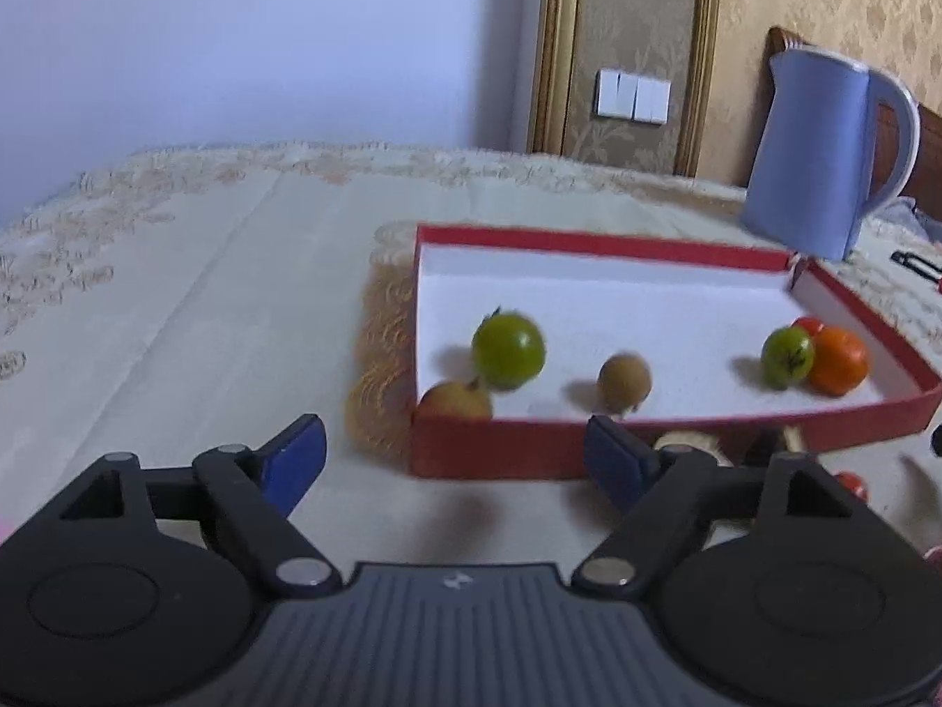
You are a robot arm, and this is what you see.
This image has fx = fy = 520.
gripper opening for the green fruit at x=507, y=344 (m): 0.034
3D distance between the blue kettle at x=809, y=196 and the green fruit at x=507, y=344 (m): 0.453
